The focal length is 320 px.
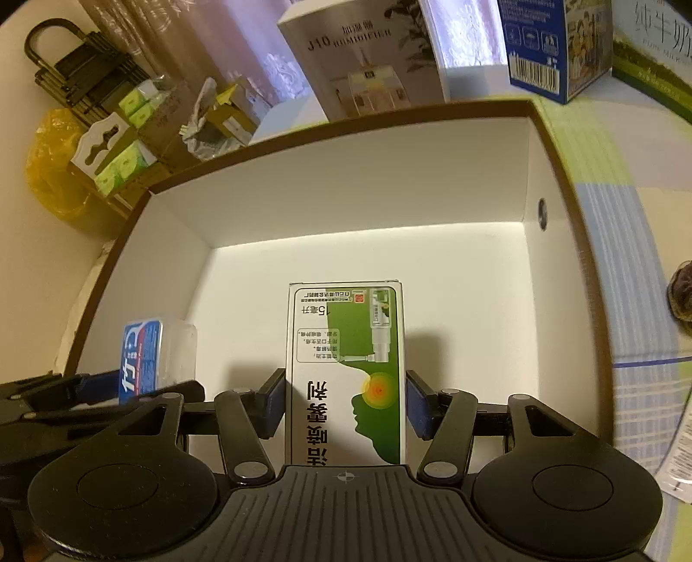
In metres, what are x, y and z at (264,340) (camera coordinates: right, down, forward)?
(-0.070, 0.036, 0.275)

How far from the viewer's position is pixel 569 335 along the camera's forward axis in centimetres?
12.2

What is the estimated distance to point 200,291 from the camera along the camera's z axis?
0.338 metres

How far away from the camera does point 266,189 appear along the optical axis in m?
0.255

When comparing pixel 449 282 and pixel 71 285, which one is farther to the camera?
pixel 71 285

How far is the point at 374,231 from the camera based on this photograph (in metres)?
0.285

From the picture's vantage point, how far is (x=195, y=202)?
0.283 m

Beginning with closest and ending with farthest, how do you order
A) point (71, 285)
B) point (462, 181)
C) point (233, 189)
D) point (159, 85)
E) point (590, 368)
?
point (590, 368)
point (462, 181)
point (233, 189)
point (159, 85)
point (71, 285)

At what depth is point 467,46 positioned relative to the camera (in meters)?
0.924

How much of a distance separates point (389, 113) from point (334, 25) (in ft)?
0.464

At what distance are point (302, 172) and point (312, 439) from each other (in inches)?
7.50

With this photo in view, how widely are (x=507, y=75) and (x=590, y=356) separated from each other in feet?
1.478

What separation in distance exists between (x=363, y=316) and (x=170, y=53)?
5.723 feet

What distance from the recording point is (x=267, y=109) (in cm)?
91.0

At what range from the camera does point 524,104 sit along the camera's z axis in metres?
0.143

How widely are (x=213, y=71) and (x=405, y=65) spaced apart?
144.8 centimetres

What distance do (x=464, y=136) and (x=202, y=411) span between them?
20.2cm

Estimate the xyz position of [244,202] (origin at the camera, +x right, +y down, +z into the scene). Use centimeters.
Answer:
(-9.1, -8.9, 27.5)

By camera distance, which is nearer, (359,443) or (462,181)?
(359,443)

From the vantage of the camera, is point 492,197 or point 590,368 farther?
point 492,197

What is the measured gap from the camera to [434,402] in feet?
0.323

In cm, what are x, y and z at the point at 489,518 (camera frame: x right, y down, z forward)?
(2.5, 3.7, 4.2)

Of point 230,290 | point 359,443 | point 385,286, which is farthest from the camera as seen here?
point 230,290
